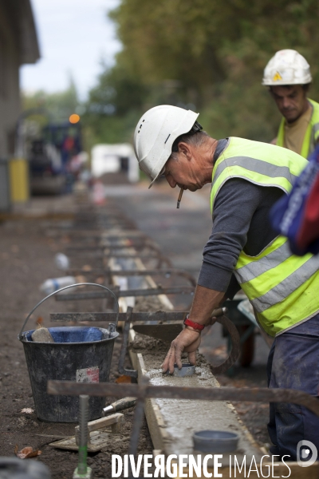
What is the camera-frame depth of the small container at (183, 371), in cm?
805.2
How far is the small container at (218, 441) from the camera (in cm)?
594.5
